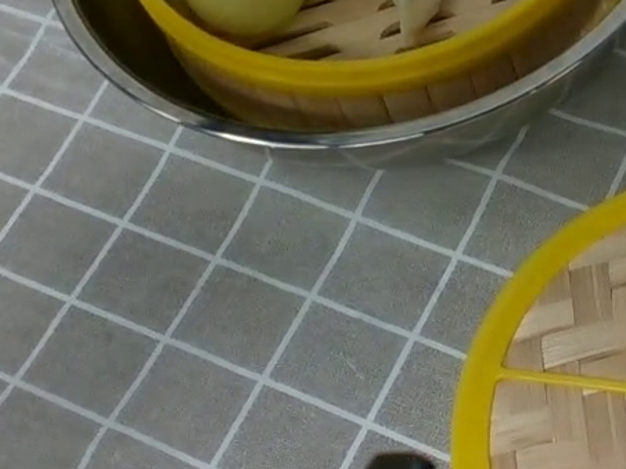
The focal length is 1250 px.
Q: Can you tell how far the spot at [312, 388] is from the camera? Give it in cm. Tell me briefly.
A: Measured from the camera, the spot at [312, 388] is 51.2 centimetres away.
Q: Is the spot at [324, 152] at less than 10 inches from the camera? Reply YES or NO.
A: NO.
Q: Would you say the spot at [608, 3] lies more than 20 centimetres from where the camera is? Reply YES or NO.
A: YES.
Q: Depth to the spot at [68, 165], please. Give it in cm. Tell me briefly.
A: The depth of the spot at [68, 165] is 61.2 centimetres.
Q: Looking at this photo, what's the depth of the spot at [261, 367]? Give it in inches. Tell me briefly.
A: Along the camera's viewing axis, the spot at [261, 367] is 20.6 inches out.
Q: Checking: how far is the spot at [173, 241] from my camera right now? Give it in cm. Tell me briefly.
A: Along the camera's viewing axis, the spot at [173, 241] is 57.1 centimetres out.
